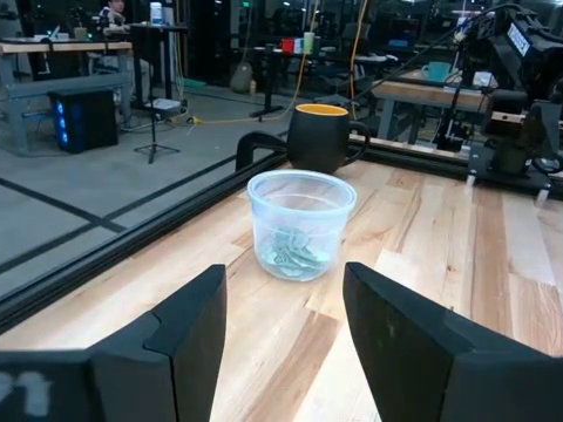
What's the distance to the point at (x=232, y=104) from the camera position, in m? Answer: 5.533 m
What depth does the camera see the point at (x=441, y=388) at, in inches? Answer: 2.5 in
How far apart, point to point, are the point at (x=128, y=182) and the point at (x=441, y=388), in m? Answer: 2.978 m
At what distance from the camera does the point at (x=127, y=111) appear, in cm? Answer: 383.0 cm
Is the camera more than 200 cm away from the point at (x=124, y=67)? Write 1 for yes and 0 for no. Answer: 1
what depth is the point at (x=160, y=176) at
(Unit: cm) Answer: 294.4 cm
